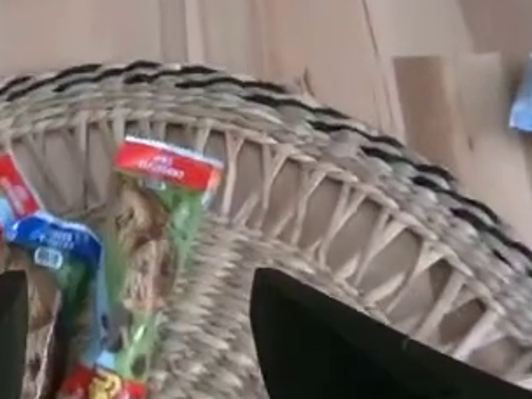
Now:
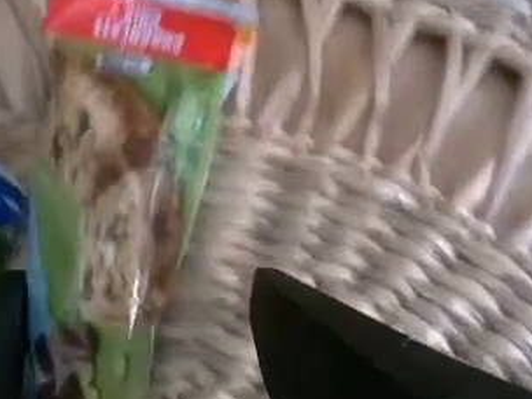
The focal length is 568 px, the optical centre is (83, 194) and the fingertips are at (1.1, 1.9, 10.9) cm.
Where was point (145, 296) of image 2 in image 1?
[155, 300]
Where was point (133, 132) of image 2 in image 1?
[155, 220]
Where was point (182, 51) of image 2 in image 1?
[182, 181]
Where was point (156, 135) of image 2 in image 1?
[165, 223]
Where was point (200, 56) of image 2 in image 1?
[191, 184]
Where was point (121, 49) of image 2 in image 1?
[151, 177]
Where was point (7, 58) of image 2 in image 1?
[99, 172]
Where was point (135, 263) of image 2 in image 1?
[151, 284]
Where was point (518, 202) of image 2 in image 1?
[372, 278]
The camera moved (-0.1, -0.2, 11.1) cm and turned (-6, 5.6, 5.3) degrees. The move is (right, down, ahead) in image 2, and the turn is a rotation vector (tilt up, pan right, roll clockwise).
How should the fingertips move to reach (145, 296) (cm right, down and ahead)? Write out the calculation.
Match in image 1: (155, 300)
Lens distortion: small
With the camera's turn undone = (155, 300) rotated by (6, -5.6, -5.3) degrees = (105, 234)
Shift in y = 234 - 296 = -62 px
Pixels from centre = 234 - 194 = 40 px
Depth = (focal length · move down - pixels from centre · move ahead) / shift = (568 · (-0.2) - 40 · 11.1) / (-62) = (-113.6 - 444) / (-62) = -557.6 / (-62) = 9.0 cm
Right of the camera = (x - centre x) · depth / focal length = (145 - 83) · 9.0 / 568 = 1.0 cm
Down from the camera = (y - centre y) · depth / focal length = (296 - 194) · 9.0 / 568 = 1.6 cm
Offset = (right, down, depth) - fingertips = (1.0, 1.6, 9.0) - (1.1, 1.9, 10.9) = (-0.1, -0.3, -1.9) cm
Between the fingers? yes
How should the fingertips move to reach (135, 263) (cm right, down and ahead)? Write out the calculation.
Match in image 1: (151, 284)
Lens distortion: small
With the camera's turn undone = (151, 284) rotated by (6, -5.6, -5.3) degrees = (100, 219)
Shift in y = 219 - 263 = -44 px
Pixels from centre = 219 - 194 = 25 px
Depth = (focal length · move down - pixels from centre · move ahead) / shift = (568 · (-0.2) - 25 · 11.1) / (-44) = (-113.6 - 277.5) / (-44) = -391.1 / (-44) = 8.9 cm
Right of the camera = (x - centre x) · depth / focal length = (135 - 83) · 8.9 / 568 = 0.8 cm
Down from the camera = (y - centre y) · depth / focal length = (263 - 194) · 8.9 / 568 = 1.1 cm
Offset = (right, down, depth) - fingertips = (0.8, 1.1, 8.9) - (1.1, 1.9, 10.9) = (-0.3, -0.8, -2.0) cm
Between the fingers? maybe
